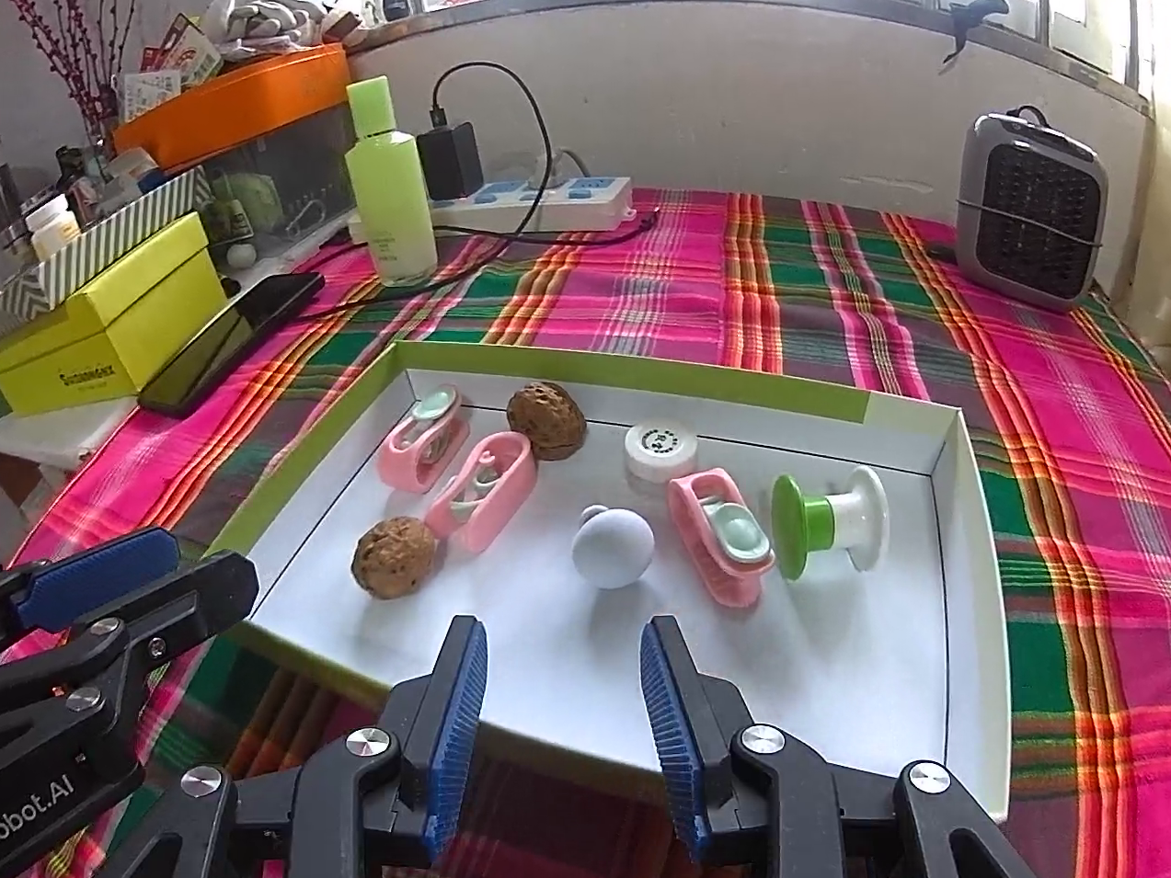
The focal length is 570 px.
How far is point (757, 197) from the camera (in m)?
0.441
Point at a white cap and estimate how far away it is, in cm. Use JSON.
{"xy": [656, 450], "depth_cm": 19.7}
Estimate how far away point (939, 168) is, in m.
0.416
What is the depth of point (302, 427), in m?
0.275
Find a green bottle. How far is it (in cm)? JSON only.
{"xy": [385, 171], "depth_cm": 32.1}
